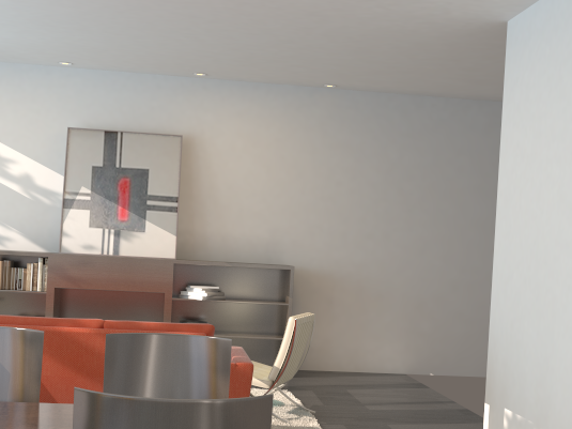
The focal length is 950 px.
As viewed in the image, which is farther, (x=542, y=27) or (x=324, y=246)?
(x=324, y=246)

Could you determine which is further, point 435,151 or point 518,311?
point 435,151

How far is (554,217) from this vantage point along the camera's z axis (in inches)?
239

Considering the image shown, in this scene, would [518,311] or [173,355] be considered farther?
[518,311]

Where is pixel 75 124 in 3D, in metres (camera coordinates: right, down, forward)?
(-2.26, -0.96, 10.30)

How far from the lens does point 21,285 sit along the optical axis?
965cm

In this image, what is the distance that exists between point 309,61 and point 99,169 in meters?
2.56

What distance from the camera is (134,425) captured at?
2127 millimetres

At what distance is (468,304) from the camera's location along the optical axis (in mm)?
10735

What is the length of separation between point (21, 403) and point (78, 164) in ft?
22.6

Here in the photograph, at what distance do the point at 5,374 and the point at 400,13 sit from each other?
4.63 m

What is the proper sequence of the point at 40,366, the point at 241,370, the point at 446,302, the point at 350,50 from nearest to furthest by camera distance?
the point at 40,366 < the point at 241,370 < the point at 350,50 < the point at 446,302

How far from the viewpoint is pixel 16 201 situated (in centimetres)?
1020

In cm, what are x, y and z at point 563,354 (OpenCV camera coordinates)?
(171, 86, 577)

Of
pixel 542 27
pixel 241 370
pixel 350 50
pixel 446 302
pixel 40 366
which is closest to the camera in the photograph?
pixel 40 366

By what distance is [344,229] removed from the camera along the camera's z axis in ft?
34.8

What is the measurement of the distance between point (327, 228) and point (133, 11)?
380 cm

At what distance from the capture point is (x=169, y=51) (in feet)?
30.1

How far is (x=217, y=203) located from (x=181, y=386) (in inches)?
269

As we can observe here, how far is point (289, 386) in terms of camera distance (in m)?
9.14

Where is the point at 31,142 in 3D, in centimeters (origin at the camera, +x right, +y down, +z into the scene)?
(-271, -76, 1024)

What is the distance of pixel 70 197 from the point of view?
10005mm

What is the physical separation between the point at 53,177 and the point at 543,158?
5751 mm
